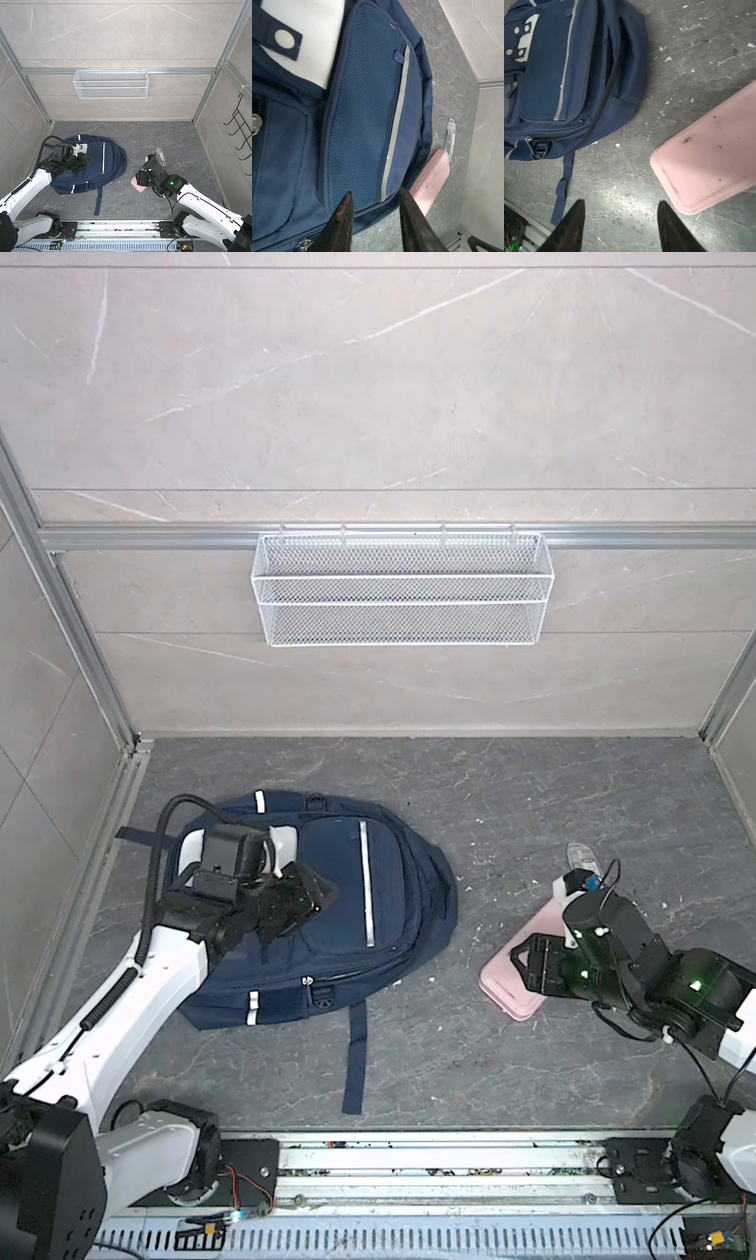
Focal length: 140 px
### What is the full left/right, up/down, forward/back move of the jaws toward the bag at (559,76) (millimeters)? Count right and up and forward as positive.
-109, +48, +204

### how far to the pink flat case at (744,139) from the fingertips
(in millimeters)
167

